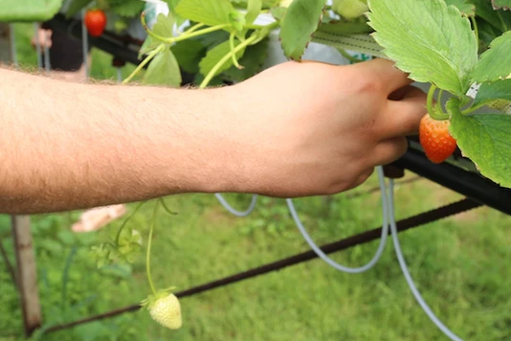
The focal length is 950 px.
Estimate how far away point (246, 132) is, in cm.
73.6
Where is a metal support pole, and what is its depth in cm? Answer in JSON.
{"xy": [19, 220], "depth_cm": 209.2}
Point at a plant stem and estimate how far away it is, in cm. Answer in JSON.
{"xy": [148, 249], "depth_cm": 88.4}
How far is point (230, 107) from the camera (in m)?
0.744
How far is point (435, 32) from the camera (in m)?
0.638
